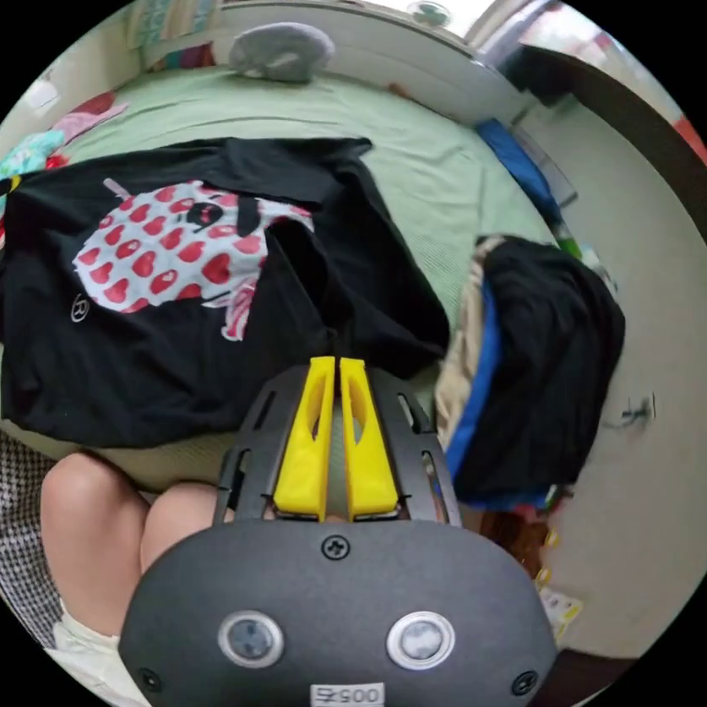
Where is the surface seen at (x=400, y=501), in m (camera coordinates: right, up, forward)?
(0.014, -0.043, 0.060)

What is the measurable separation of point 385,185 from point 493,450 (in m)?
0.43

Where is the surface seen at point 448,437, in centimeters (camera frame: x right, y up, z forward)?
(9.0, -7.8, 20.1)

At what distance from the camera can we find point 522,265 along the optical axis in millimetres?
211

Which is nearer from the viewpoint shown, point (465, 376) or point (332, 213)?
point (465, 376)

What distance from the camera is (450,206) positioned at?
1.297ft

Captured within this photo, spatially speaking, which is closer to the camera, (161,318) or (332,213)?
(161,318)

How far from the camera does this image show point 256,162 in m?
0.29

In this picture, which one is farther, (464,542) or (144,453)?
(144,453)

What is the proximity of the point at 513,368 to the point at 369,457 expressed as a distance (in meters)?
0.16

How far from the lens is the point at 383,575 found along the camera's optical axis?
0.121ft

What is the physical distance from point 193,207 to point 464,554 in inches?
16.06

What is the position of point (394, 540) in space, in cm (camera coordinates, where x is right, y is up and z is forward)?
(1.0, -4.3, 4.3)

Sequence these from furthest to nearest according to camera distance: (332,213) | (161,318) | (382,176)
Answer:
(382,176) → (332,213) → (161,318)

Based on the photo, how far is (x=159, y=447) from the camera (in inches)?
6.65

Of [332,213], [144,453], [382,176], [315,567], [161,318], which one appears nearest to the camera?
[315,567]

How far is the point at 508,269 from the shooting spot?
21.6 centimetres

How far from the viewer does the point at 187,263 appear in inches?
8.52

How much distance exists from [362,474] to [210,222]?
1.078 feet

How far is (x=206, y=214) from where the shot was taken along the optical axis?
0.803 feet

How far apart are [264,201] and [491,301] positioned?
0.32 m

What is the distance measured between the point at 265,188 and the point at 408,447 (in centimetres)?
36.6

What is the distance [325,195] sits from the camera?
29.2 cm
